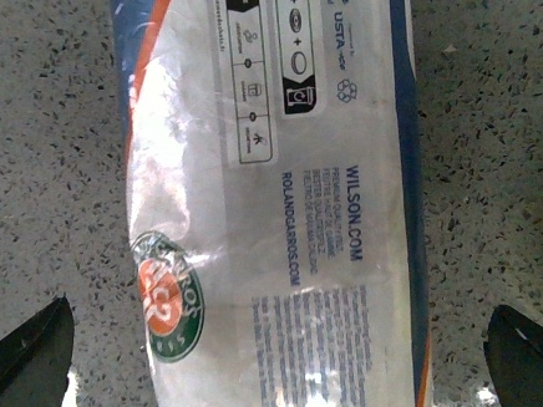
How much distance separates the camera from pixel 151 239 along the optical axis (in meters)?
0.102

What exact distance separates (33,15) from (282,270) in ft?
0.449

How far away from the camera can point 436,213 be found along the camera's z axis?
6.55 inches

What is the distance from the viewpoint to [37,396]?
8.2 centimetres

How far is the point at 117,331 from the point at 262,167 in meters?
0.113

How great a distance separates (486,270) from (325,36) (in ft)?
0.360

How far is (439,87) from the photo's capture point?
0.163m

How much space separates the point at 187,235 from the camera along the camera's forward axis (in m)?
0.099

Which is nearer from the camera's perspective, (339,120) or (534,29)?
(339,120)

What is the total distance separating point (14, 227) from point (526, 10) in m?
0.188

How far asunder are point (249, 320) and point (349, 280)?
0.021 meters

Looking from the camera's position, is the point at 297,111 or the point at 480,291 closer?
the point at 297,111

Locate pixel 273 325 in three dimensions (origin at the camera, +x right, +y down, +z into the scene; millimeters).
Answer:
(0, 24, 100)

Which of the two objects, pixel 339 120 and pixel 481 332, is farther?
pixel 481 332

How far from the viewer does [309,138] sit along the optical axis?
0.312ft

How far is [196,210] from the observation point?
9.8 centimetres

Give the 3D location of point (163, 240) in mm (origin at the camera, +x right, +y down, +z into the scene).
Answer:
(-22, 8, 101)

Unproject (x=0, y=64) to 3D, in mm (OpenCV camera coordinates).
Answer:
(-98, -51, 171)

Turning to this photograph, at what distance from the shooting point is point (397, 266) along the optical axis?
0.101m

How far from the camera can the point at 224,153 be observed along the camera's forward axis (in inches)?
3.75

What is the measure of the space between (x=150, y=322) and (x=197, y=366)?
0.014 m
